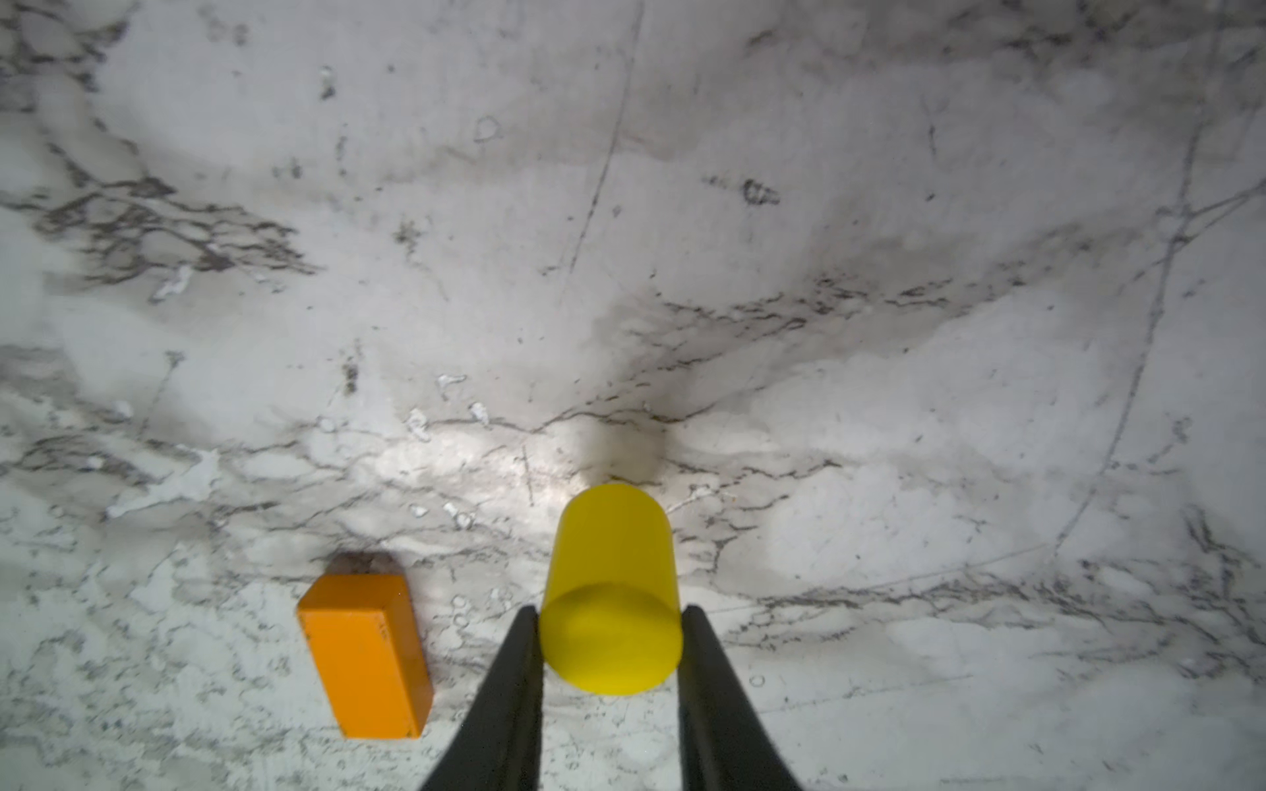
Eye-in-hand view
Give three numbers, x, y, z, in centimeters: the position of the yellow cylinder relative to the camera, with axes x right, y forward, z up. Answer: [-0.1, 8.2, -4.0]
